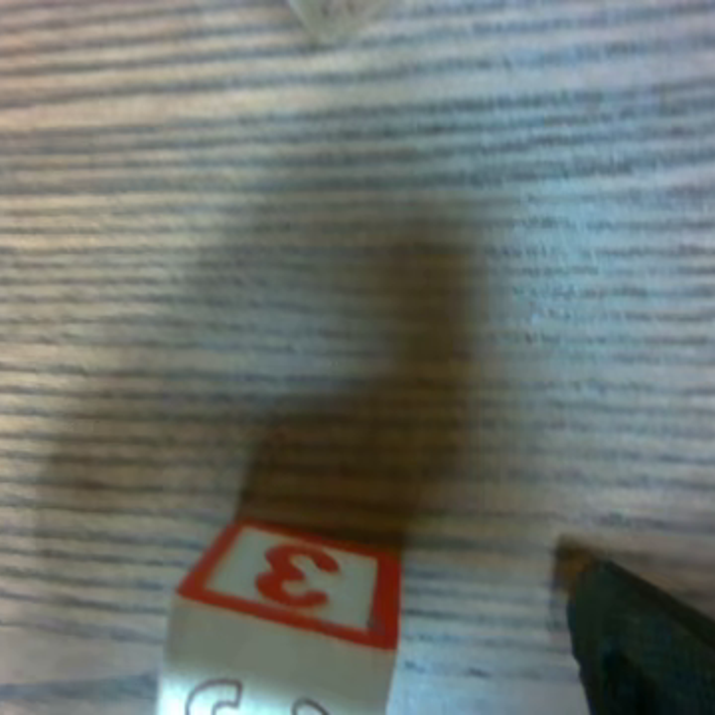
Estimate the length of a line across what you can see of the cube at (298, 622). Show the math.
True span ≈ 3.0 cm
Opposite edges: (171, 617), (397, 626)
Apparent span = sqrt((397 - 171)^2 + (626 - 617)^2) = 226 px
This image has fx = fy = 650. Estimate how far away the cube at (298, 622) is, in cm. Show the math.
Distance = focal length * true span / apparent span = 650 * 3.0 / 226 = 8.6 cm
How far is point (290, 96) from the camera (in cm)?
10.6
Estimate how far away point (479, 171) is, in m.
0.101
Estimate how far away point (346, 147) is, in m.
0.105
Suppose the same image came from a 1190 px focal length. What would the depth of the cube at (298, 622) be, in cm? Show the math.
Distance = focal length * true span / apparent span = 1190 * 3.0 / 226 = 15.8 cm
